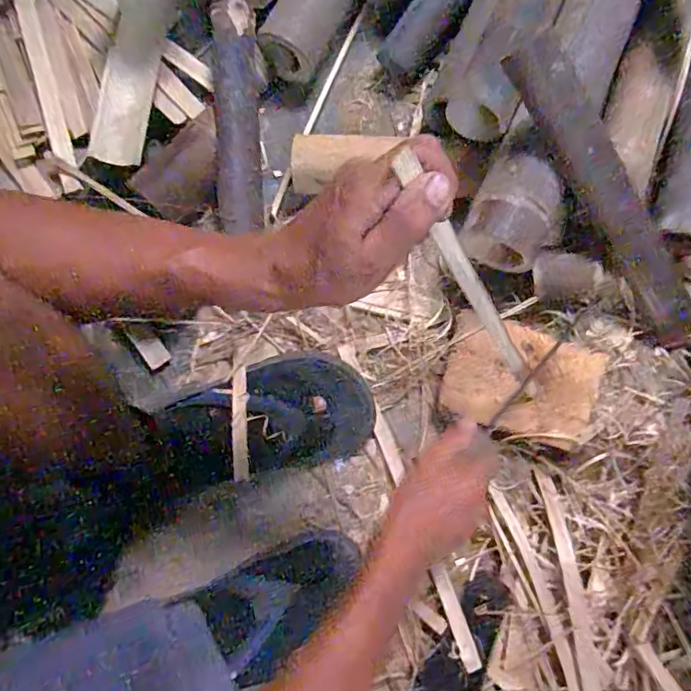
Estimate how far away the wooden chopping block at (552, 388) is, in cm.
59.4
